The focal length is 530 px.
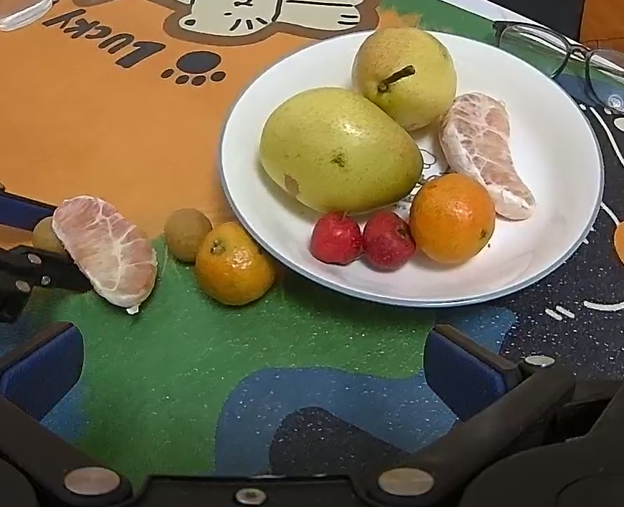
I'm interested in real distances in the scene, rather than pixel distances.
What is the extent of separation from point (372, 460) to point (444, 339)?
0.107 metres

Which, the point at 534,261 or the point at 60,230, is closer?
the point at 534,261

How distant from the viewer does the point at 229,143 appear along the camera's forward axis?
0.277 meters

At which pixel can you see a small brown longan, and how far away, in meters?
[44, 233], 0.267 meters

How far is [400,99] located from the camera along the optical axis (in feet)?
0.866

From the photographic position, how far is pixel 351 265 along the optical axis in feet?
0.857

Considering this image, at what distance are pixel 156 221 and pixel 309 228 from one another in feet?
0.301

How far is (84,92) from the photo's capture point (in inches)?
15.14

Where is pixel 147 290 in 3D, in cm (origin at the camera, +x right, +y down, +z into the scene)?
(-7.9, 1.9, 25.0)

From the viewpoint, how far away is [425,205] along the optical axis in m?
0.242

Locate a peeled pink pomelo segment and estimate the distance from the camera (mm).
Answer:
(110, 261), 247 mm

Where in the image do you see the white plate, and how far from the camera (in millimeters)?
(565, 157), 269 millimeters

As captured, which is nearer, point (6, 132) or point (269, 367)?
point (269, 367)

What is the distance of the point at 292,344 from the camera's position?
0.249 metres

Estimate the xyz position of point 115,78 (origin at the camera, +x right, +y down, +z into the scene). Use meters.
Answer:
(-0.156, -0.139, 0.392)

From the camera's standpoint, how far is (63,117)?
36.8 cm

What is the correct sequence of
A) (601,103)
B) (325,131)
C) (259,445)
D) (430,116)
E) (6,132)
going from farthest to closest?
(6,132) > (601,103) > (430,116) > (325,131) > (259,445)

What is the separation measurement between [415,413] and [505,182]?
0.127 meters

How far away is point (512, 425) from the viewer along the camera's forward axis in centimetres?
7.2

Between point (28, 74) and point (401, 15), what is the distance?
0.336 meters

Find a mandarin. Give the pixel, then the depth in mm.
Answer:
(236, 264), 239 mm
